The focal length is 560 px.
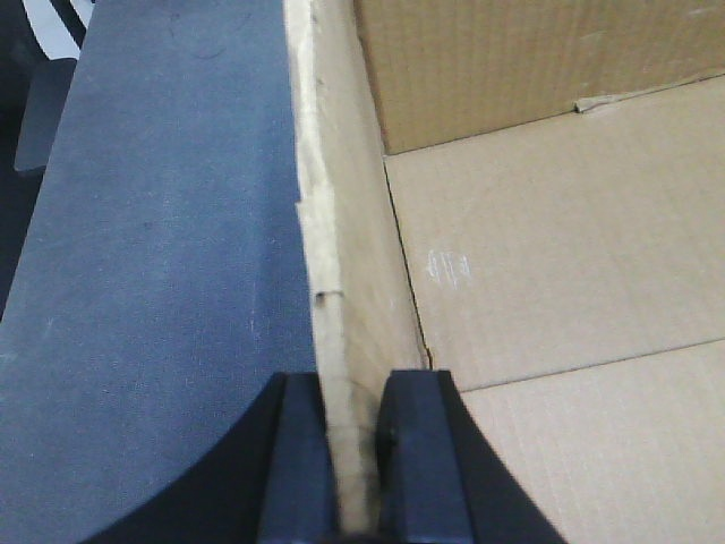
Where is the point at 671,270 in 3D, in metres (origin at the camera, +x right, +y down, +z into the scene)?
(0.165, 0.012, 0.290)

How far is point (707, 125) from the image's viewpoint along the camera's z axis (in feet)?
1.022

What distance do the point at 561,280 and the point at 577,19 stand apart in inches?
5.07

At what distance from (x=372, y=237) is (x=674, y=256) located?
22.0cm

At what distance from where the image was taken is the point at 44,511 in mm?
402

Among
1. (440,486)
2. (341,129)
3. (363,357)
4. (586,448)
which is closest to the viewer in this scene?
(440,486)

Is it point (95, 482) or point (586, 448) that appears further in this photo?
point (95, 482)

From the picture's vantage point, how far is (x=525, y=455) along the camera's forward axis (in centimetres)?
25.5

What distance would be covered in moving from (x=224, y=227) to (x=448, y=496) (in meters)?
0.464

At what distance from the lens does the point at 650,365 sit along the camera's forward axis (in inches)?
10.64

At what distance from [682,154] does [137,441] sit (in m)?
0.412

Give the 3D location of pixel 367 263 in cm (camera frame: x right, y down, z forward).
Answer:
(0.4, 0.4, 12.7)

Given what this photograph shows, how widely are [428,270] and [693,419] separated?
0.459 ft

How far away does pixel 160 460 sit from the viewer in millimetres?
411

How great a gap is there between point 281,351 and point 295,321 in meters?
0.025

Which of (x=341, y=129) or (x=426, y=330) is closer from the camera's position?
(x=341, y=129)

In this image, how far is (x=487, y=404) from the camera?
0.872 feet

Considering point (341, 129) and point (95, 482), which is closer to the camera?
point (341, 129)

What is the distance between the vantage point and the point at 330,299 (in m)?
0.091

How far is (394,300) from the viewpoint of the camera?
180 millimetres

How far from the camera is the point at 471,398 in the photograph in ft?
0.875

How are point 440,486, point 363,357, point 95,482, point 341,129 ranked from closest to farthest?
point 440,486 < point 363,357 < point 341,129 < point 95,482

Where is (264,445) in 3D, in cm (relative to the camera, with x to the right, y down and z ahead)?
(-1.2, 2.9, 8.2)
